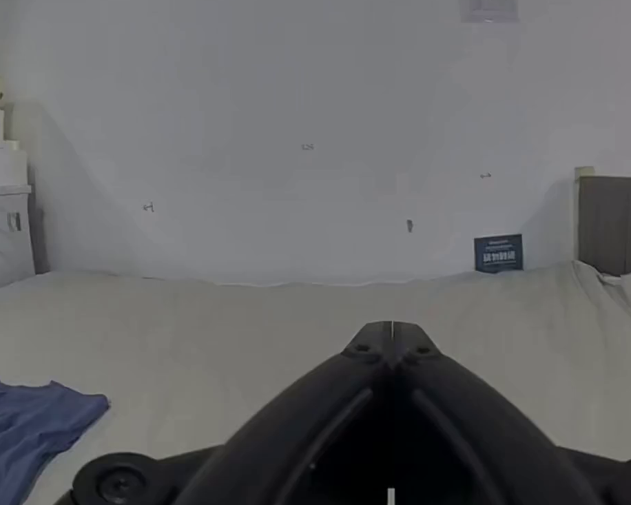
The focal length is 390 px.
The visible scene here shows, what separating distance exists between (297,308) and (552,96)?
111.7 centimetres

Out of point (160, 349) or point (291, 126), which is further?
point (291, 126)

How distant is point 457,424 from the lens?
69 mm

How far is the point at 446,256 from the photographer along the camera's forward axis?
129.6 cm

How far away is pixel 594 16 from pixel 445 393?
1645 mm

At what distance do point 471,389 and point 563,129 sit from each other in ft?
4.67

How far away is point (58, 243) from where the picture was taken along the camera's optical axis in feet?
5.11

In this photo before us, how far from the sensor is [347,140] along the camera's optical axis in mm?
1270

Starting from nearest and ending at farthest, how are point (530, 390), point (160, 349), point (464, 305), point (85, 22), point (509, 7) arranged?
1. point (530, 390)
2. point (160, 349)
3. point (464, 305)
4. point (509, 7)
5. point (85, 22)

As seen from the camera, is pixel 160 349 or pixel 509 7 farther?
pixel 509 7

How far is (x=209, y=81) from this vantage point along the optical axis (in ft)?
4.29

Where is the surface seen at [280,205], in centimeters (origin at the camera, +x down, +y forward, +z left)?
(-15.8, 135.0, 12.4)

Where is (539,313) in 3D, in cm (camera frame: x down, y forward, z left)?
(16.4, 79.9, -49.7)

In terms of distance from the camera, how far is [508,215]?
1.24m

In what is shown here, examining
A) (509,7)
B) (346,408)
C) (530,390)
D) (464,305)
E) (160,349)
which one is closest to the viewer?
(346,408)

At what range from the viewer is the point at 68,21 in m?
1.36

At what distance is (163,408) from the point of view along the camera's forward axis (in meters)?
0.60

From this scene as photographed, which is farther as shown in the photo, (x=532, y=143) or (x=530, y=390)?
(x=532, y=143)

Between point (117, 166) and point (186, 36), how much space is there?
0.57 meters

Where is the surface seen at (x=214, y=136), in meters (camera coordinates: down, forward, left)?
(-0.396, 1.343, 0.372)

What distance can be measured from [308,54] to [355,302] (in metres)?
0.84

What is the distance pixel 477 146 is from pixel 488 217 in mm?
250

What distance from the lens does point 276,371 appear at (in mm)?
731
